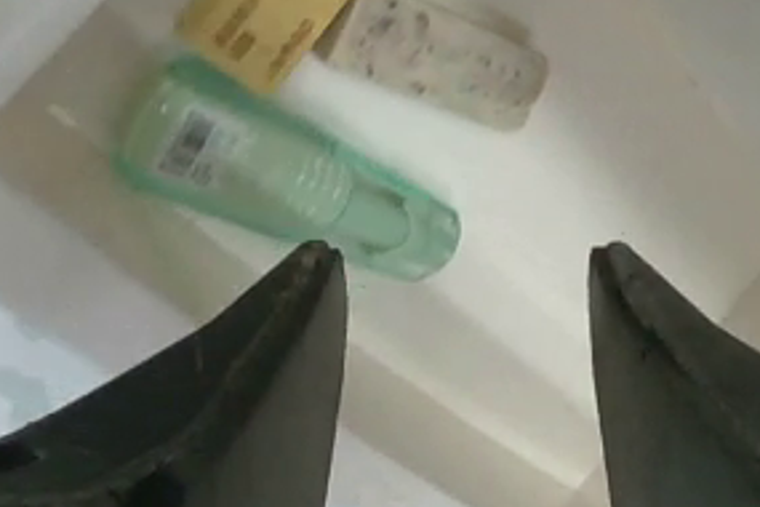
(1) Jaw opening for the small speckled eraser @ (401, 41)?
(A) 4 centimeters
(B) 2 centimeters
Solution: B
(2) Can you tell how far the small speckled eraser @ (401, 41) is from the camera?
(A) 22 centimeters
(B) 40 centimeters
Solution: A
